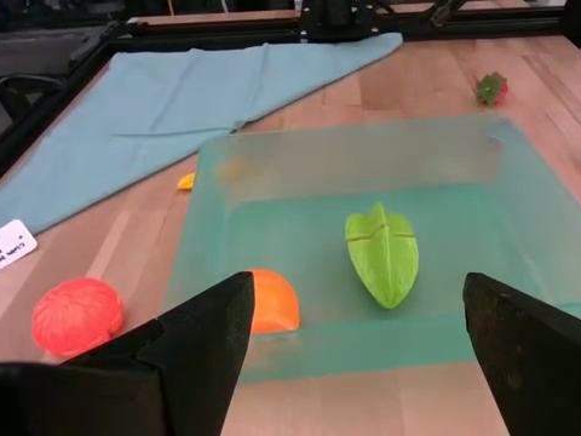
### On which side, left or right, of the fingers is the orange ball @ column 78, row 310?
From the hand's current position, the orange ball @ column 78, row 310 is to the left.

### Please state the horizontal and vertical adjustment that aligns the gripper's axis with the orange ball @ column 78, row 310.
To center the orange ball @ column 78, row 310 on the tool axis, the gripper moves 6.5 in left and 3.1 in down.

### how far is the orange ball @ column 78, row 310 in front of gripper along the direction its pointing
Ignoring sideways offset, the orange ball @ column 78, row 310 is ahead of the fingertips along the approach axis by 4.4 in.

